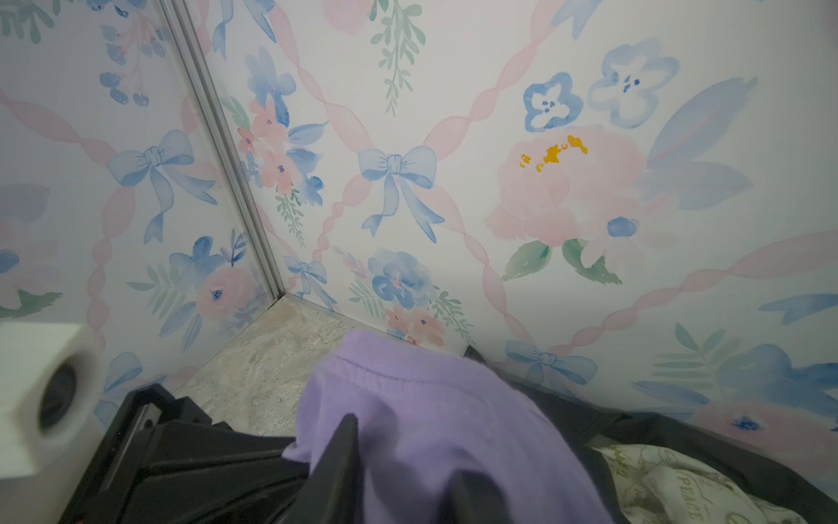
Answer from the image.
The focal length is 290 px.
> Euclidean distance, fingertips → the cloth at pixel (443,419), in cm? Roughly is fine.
2 cm
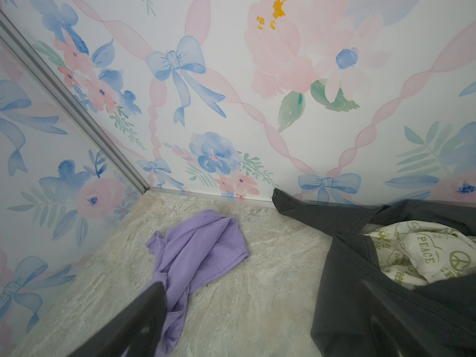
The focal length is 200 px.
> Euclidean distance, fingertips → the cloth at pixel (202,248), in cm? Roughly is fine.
42 cm
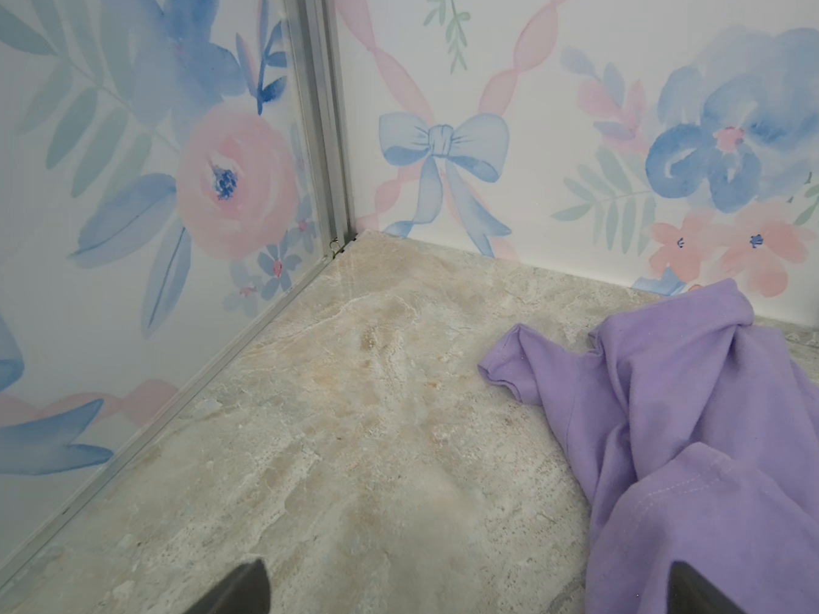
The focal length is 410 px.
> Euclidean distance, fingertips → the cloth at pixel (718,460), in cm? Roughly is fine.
17 cm
